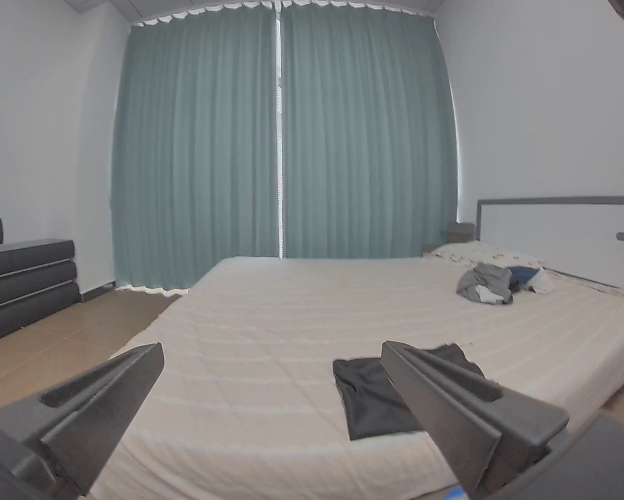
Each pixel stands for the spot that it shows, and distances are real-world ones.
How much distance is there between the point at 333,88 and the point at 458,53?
51.29 inches

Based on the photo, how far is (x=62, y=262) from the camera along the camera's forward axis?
4.105 ft

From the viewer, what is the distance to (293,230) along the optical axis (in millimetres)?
1984

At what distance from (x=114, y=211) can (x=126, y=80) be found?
4.542 feet

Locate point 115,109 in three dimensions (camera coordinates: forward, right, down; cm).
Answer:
(159.9, -189.4, -138.1)

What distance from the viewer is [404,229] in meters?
2.100

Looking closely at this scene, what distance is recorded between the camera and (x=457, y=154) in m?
2.030

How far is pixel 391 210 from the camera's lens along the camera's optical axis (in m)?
2.052

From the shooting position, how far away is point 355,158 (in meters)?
1.945

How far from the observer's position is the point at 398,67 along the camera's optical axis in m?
1.850

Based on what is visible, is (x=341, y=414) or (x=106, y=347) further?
(x=106, y=347)

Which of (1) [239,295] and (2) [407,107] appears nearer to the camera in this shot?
(1) [239,295]

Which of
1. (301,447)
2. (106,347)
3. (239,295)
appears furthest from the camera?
(106,347)

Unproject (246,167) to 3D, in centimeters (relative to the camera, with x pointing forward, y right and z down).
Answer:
(185.6, -53.5, -68.3)

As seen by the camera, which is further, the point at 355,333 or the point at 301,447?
the point at 355,333

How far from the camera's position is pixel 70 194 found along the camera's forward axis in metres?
1.279

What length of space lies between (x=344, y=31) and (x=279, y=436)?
2.790 meters

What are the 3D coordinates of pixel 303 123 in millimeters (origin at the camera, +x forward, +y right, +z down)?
(1850, -44, -1065)

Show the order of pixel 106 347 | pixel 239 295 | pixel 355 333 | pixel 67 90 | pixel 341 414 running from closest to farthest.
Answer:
pixel 341 414 < pixel 355 333 < pixel 239 295 < pixel 106 347 < pixel 67 90

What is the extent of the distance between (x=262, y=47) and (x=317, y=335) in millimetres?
2362

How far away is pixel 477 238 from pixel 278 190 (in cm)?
172.3

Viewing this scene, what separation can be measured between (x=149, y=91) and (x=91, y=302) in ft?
6.708

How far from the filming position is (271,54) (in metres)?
1.712
